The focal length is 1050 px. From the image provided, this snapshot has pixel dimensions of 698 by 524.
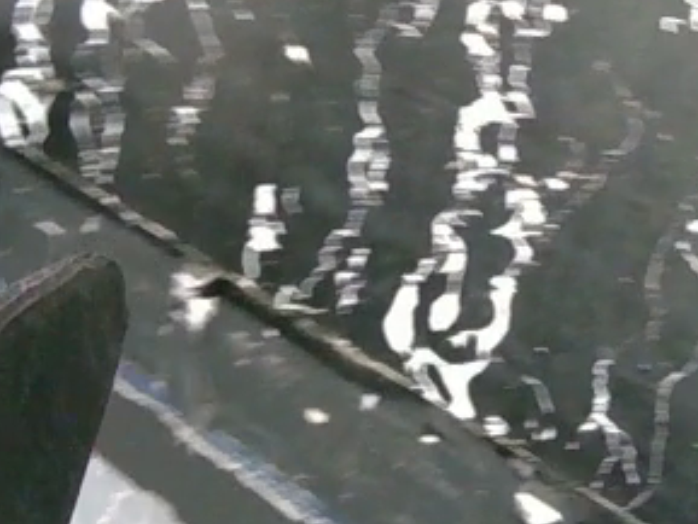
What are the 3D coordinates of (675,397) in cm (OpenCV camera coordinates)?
(9.8, 4.1, 31.1)

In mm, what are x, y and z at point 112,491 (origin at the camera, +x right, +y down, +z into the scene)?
(-106, 103, 509)

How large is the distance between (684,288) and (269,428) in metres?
0.195

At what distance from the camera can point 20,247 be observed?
0.493 metres

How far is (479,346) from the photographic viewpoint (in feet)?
1.149

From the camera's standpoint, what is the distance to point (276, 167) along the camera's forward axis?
14.89 inches

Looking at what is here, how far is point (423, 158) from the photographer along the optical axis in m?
0.338

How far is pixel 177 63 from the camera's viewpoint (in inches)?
15.38

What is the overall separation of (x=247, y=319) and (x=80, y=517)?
0.567ft

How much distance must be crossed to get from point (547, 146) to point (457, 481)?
0.444 ft

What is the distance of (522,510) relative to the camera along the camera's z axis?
367 millimetres

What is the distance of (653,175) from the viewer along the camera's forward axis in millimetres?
291

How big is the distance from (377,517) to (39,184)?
20.3 cm

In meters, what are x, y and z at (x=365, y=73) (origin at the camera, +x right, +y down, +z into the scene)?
(0.006, -0.062, 0.340)

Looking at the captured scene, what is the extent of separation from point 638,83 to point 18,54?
0.272 meters

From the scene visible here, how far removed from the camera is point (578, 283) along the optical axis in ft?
1.044

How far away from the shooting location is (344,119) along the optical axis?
1.153 feet

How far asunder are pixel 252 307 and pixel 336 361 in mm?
42
